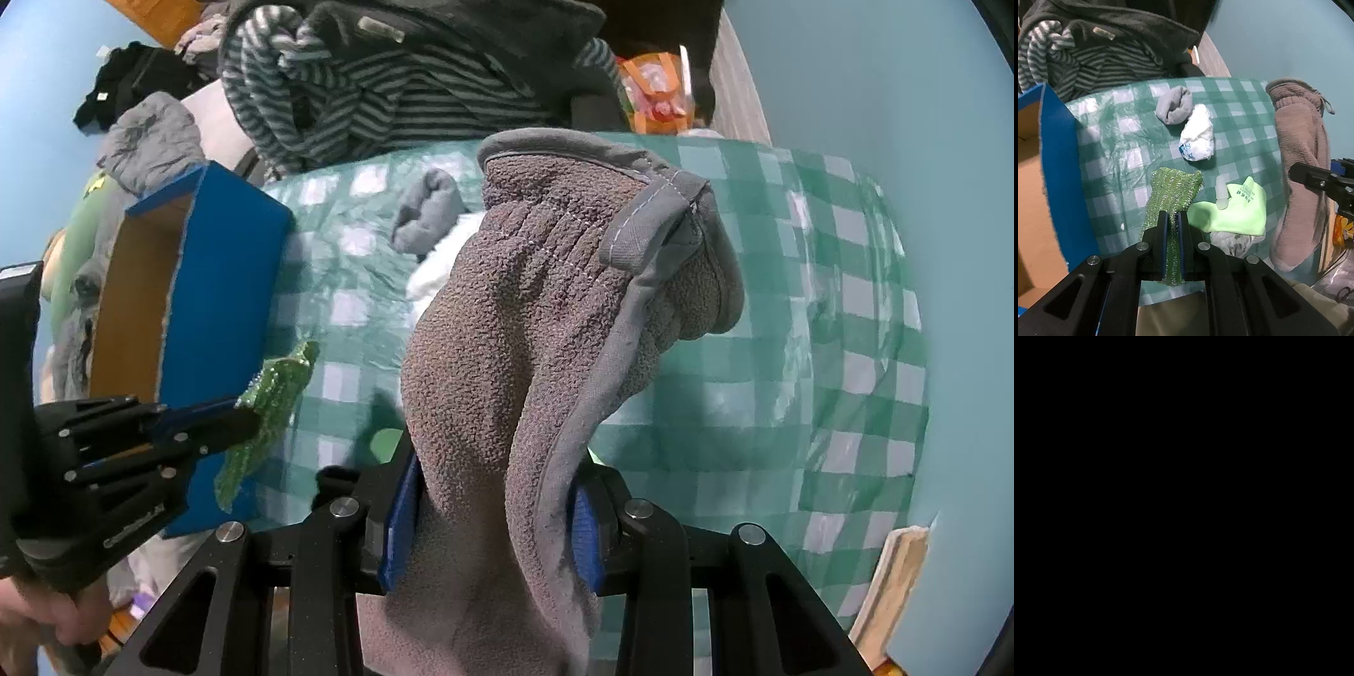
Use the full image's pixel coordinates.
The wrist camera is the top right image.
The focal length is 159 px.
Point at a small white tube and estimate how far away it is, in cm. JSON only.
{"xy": [1222, 194], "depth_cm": 23.8}
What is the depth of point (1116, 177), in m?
0.23
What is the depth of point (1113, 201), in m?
0.23
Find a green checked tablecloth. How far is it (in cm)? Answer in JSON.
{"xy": [1125, 144], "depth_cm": 24.1}
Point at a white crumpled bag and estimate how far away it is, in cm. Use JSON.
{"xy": [1198, 136], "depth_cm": 21.5}
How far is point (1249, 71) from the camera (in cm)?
51.9
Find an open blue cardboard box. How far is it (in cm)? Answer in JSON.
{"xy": [1055, 159], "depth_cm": 14.2}
